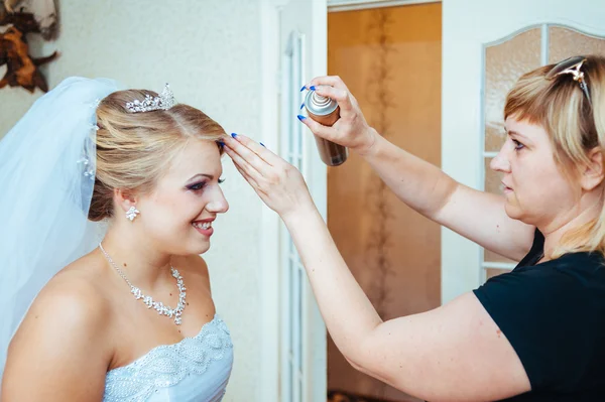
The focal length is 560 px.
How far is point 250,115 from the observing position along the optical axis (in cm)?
260

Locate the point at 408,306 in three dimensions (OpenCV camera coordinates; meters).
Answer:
(0.72, 0.71, 3.78)

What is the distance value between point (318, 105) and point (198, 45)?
1.65 meters

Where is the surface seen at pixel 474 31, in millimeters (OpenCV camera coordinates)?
(657, -648, 2146)

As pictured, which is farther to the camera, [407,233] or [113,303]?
[407,233]

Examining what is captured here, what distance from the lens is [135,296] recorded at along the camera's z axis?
131 cm

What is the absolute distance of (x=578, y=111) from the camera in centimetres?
98

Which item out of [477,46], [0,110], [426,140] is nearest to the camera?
[477,46]

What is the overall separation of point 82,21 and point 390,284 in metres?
2.47

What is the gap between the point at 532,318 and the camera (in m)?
0.91

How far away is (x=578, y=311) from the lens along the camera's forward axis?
36.2 inches

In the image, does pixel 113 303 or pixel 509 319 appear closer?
pixel 509 319

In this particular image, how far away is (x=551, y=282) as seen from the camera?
3.07ft

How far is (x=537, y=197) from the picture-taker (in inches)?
41.5

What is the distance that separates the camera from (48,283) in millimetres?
1172

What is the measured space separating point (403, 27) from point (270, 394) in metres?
2.49

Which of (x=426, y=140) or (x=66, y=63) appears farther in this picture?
(x=426, y=140)

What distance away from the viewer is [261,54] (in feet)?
8.36

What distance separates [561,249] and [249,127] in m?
1.79

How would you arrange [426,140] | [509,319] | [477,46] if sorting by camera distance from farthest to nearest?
[426,140]
[477,46]
[509,319]

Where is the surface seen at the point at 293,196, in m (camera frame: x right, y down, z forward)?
(-0.02, -0.01, 1.12)

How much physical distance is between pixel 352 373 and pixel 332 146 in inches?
112

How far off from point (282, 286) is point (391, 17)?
2131 mm
